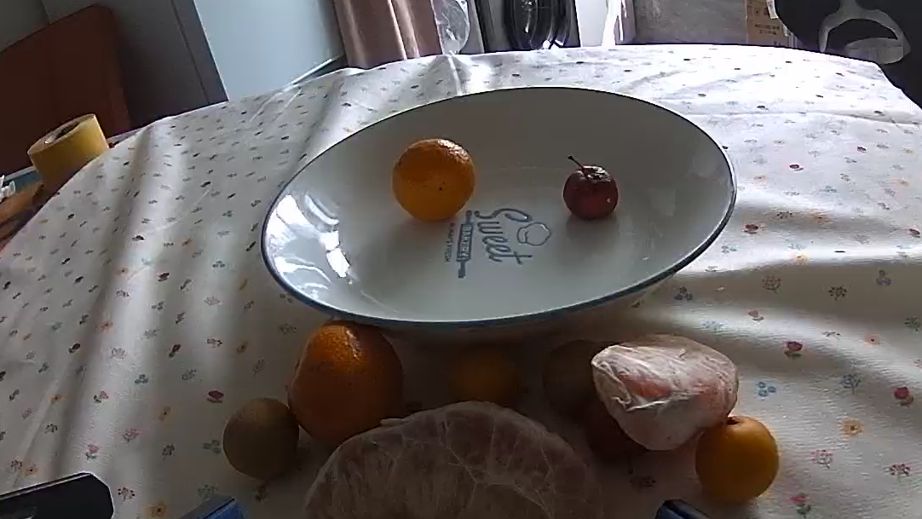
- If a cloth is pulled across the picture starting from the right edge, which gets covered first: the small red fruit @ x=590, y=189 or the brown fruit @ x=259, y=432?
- The small red fruit.
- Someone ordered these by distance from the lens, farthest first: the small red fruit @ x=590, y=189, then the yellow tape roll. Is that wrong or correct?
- Wrong.
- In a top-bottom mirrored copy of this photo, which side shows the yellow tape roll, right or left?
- Left.
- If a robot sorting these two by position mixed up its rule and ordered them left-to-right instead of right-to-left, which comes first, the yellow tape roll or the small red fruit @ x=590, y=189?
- The yellow tape roll.
